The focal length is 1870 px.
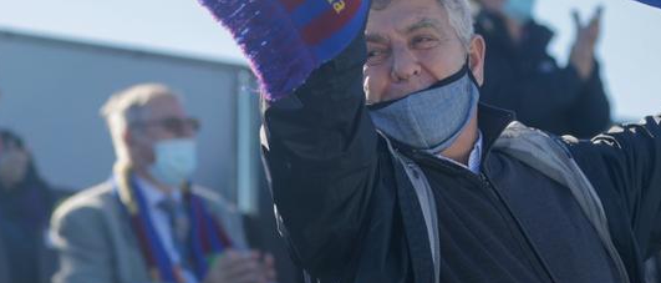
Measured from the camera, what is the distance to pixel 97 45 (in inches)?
363

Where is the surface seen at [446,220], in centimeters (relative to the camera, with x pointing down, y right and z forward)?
(14, 20, 325)

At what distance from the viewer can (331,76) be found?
2986 millimetres

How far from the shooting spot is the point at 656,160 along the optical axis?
11.8 ft

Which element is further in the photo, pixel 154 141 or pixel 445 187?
pixel 154 141

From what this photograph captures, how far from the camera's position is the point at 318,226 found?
3.10m

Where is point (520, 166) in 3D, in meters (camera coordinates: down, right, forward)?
(0.05, 0.35, 3.43)

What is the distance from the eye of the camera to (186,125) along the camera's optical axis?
24.8ft

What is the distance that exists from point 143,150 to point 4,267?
3.15 feet

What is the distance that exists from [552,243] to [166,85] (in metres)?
6.24

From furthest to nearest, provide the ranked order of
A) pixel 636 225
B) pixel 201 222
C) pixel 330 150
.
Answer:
pixel 201 222
pixel 636 225
pixel 330 150

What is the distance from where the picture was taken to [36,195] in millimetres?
8426

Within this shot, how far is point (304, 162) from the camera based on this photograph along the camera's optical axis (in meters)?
3.02

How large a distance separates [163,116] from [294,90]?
453 centimetres

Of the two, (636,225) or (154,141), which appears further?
(154,141)

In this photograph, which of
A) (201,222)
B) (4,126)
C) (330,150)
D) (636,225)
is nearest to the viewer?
(330,150)

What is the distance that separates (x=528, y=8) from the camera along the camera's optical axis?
8.35m

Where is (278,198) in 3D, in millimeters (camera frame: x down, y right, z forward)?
(94, -85, 3088)

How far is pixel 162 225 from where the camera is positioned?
721 cm

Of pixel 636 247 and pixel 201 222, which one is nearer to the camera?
pixel 636 247

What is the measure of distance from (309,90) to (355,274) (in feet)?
1.26

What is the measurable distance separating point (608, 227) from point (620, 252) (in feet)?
0.19

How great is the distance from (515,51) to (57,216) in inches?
86.0
